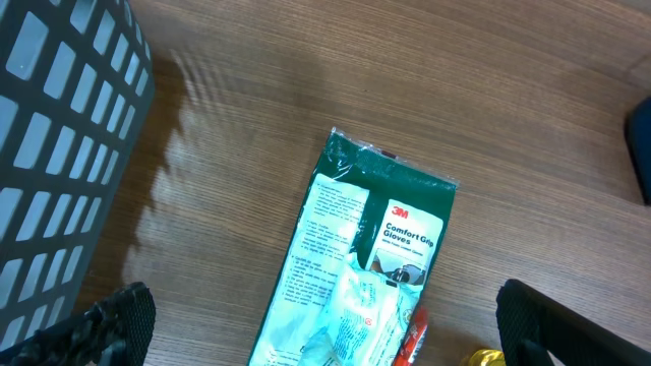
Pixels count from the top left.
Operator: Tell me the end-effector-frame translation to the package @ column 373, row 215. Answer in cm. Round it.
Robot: It's 4 centimetres to the right, 9 centimetres down and 19 centimetres forward in the gripper's frame.
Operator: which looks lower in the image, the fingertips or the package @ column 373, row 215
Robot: The fingertips are lower in the image.
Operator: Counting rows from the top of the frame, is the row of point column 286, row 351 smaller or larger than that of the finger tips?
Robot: The row number is larger for point column 286, row 351.
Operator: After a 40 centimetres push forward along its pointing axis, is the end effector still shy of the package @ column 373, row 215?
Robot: No.
